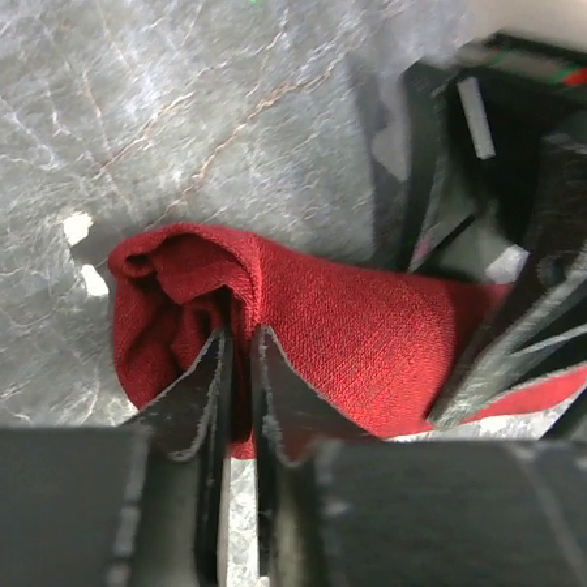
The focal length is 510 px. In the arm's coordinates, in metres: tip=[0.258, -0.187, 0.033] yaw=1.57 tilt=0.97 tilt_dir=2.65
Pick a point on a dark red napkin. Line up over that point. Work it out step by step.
Dark red napkin: at (373, 338)
Spot straight below the gripper: (196, 327)
Gap right in the image ≈ 0.044 m
Gap up in the image ≈ -0.002 m
Image right, in the arm's axes = (cos(yaw), sin(yaw)) = (cos(1.57), sin(1.57)) = (0.001, 1.000)
Image up, in the arm's axes = (-sin(yaw), cos(yaw)) = (-1.000, 0.001)
Move = gap right × image right + gap up × image up = 0.044 × (0.001, 1.000) + (-0.002) × (-1.000, 0.001) = (0.002, 0.044) m
New position = tip + move = (0.258, -0.187) + (0.002, 0.044) = (0.260, -0.143) m
Length of the move = √(0.002² + 0.044²) = 0.044 m
Lined up to begin with (within 0.02 m)? 0.044 ≥ 0.02, so no
